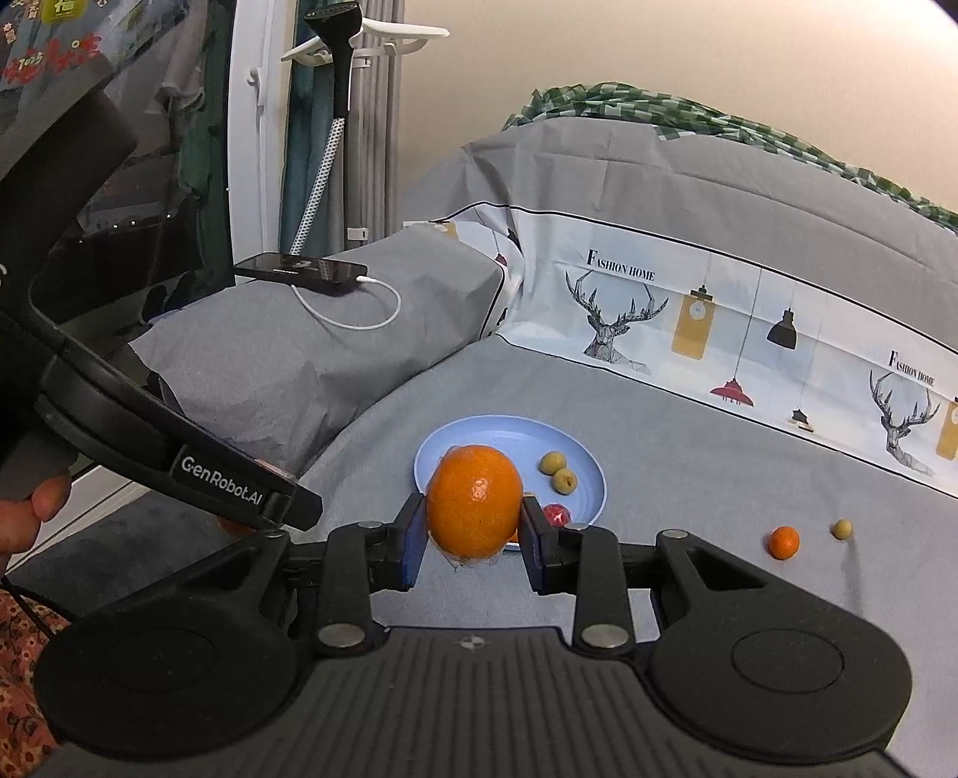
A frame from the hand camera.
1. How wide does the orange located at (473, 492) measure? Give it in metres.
0.028
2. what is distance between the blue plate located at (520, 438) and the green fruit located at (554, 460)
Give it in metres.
0.060
